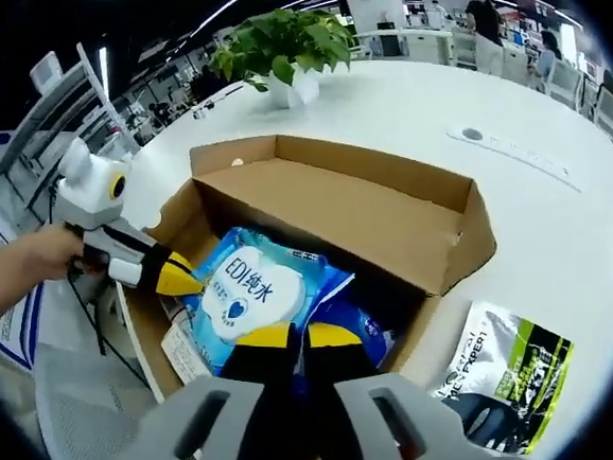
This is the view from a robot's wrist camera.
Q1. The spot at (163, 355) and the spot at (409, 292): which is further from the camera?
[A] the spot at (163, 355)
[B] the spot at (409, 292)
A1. A

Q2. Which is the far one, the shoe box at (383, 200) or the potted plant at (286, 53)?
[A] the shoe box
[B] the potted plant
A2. B

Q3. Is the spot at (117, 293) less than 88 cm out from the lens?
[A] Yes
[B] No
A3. B

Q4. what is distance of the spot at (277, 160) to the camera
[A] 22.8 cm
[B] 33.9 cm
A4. B

